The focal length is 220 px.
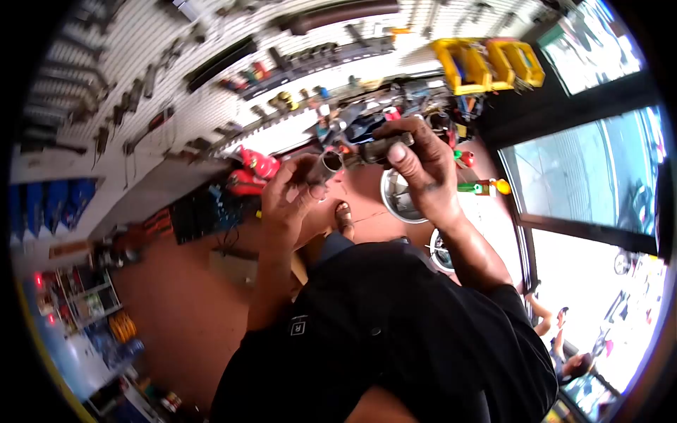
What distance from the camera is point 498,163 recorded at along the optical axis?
49.01 inches

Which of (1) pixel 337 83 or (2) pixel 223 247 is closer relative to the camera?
(1) pixel 337 83

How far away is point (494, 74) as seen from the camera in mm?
472

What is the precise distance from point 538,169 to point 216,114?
202.1 cm

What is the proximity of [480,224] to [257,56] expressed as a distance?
1.618 metres

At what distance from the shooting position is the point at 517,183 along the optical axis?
1199 mm

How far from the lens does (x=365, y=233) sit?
1300 mm

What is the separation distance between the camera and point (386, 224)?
50.18 inches

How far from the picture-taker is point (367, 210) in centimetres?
131.2

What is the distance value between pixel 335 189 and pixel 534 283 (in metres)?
1.924

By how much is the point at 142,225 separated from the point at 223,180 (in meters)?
0.930

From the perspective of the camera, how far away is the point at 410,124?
187mm

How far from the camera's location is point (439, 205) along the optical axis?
0.214 m

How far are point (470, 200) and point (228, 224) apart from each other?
5.307 feet

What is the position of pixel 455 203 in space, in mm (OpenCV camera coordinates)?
(128, -8, 222)

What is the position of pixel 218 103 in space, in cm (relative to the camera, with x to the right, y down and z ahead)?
(-34.7, -30.1, 48.4)

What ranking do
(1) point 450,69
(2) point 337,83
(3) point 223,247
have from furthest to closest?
(3) point 223,247, (2) point 337,83, (1) point 450,69

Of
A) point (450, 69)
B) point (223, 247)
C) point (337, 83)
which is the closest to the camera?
point (450, 69)

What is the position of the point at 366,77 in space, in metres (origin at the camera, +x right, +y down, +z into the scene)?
(0.084, -0.453, 0.634)

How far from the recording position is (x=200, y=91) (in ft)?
1.287

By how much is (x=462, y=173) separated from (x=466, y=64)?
0.899m
